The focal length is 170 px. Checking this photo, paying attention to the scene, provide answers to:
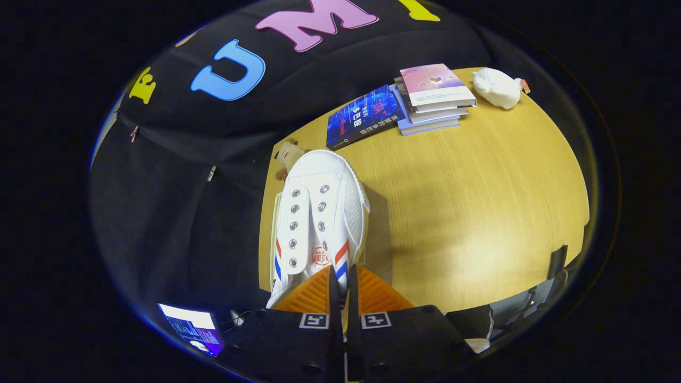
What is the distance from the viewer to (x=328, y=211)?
0.141m

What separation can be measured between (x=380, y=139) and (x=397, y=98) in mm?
163

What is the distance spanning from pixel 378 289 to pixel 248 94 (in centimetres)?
86.3

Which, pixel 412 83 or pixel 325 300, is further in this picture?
pixel 412 83

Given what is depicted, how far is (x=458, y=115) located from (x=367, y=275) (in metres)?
0.446

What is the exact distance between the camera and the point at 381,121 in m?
0.419

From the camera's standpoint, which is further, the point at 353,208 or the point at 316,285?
the point at 353,208

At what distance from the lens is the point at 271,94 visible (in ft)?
1.910

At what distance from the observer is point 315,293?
95 millimetres

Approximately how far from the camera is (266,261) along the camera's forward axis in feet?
1.958

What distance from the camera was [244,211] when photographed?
0.979m

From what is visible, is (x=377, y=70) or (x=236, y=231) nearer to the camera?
(x=377, y=70)

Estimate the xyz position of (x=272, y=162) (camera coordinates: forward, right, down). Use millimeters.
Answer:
(875, -390, -223)

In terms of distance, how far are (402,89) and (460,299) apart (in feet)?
2.061

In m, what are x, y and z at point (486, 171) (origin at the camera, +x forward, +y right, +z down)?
(0.279, 0.304, -0.067)

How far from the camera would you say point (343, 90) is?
1.993ft

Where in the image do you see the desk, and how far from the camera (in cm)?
[479,213], 26.9 cm

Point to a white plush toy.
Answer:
(497, 88)

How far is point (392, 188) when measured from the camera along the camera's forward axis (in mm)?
406
